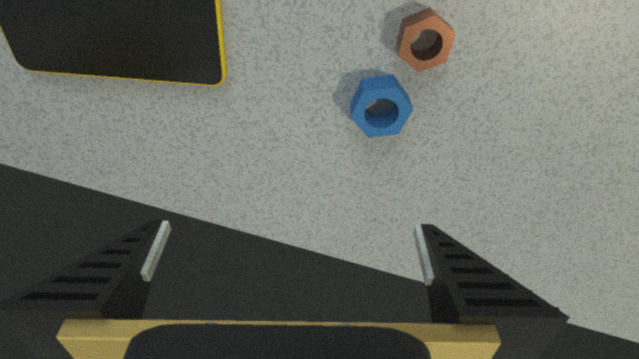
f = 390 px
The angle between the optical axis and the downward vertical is 40 deg.
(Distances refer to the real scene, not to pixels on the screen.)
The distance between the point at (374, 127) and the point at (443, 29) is 8 centimetres.
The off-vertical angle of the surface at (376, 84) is 1 deg.
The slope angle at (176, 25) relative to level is 0 deg.
